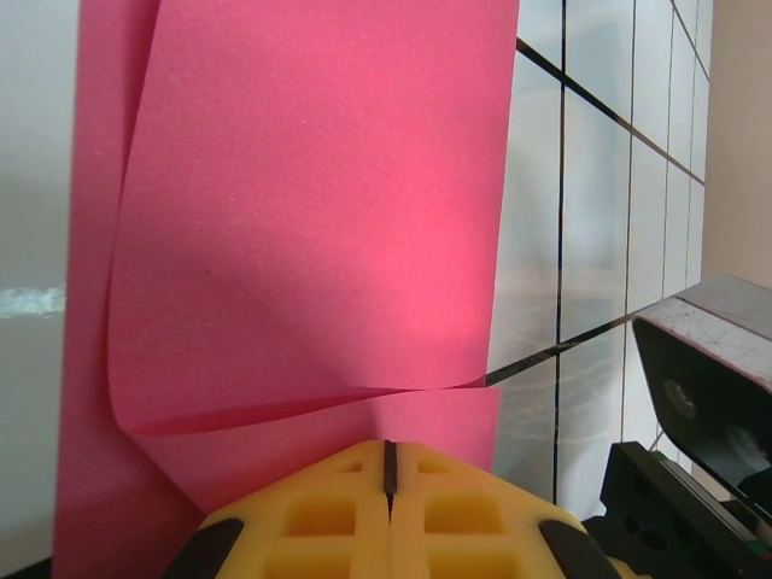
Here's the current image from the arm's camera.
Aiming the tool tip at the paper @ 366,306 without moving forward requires 1 cm left and 3 cm up.
